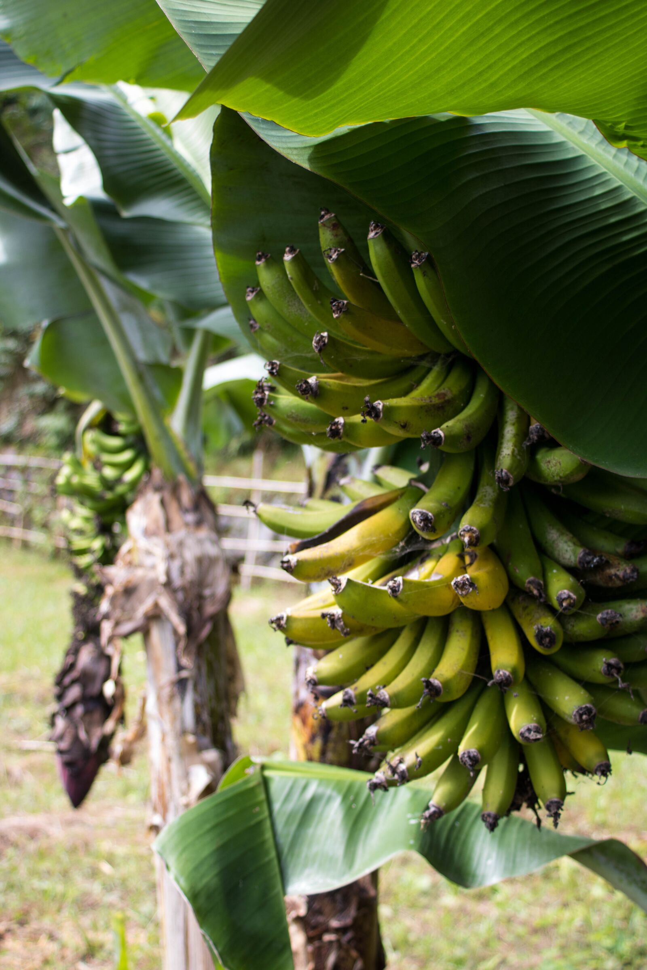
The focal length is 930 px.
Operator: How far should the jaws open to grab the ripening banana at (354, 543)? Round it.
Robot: 4 centimeters
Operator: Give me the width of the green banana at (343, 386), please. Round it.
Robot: 4 centimeters
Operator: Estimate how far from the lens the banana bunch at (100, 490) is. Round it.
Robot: 202 centimeters
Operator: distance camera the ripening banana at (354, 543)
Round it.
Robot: 95 centimeters
